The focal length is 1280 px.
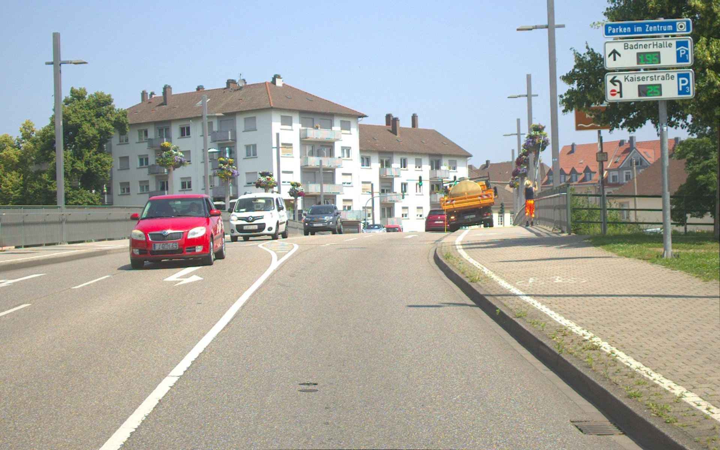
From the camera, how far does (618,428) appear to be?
28.9ft

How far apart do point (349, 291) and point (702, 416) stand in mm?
11406

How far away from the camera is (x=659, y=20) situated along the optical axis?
87.1 ft

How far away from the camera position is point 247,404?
9615 millimetres

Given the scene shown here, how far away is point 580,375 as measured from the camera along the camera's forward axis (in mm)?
10499

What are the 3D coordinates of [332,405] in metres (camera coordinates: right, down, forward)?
(-0.19, 1.35, 9.48)

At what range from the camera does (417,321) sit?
15.4 m

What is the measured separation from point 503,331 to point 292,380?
14.2 feet

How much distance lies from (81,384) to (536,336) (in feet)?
15.8

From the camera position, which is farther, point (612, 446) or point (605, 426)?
point (605, 426)

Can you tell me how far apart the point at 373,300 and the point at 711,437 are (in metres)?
10.6

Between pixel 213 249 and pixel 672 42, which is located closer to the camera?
pixel 672 42

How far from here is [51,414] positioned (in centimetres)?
913

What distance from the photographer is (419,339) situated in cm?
1357

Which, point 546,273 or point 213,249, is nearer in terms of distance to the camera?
point 546,273

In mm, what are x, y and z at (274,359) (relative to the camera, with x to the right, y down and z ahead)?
(-776, 1289, 12022)

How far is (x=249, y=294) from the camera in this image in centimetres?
1892

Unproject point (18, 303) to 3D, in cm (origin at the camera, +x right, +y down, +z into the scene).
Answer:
(-488, 119, 1850)

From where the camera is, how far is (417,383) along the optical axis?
1059cm

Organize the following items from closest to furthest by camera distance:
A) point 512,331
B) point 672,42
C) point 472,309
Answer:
1. point 512,331
2. point 472,309
3. point 672,42

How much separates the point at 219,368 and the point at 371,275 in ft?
37.0

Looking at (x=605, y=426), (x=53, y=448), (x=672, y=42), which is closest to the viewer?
(x=53, y=448)

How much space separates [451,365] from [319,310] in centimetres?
508
